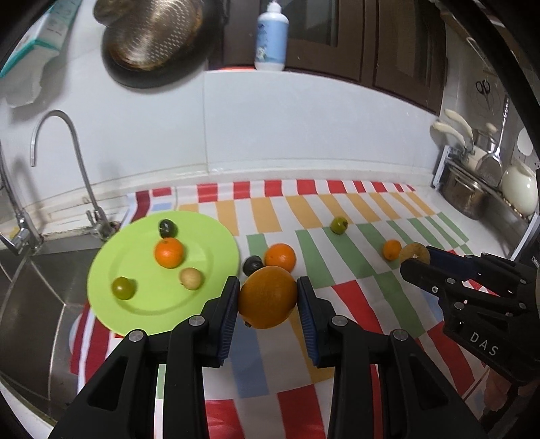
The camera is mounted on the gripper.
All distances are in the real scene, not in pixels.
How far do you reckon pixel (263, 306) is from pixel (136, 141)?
The segment joining pixel (263, 306) and pixel (136, 141) has a length of 0.394 metres.
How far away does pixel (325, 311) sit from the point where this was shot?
From the look of it, pixel (325, 311) is 0.082 metres from the camera.
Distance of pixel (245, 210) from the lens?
Looking through the camera, pixel (245, 210) is about 0.371 metres away.
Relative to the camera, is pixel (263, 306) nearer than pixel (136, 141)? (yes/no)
yes
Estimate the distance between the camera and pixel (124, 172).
The camera sees pixel (124, 172) at a depth of 0.348 metres.
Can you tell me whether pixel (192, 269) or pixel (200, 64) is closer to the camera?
For pixel (192, 269) versus pixel (200, 64), closer to the camera is pixel (192, 269).
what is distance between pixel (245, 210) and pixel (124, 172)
Taking depth into account, pixel (245, 210) and pixel (124, 172) are 0.275 metres apart.
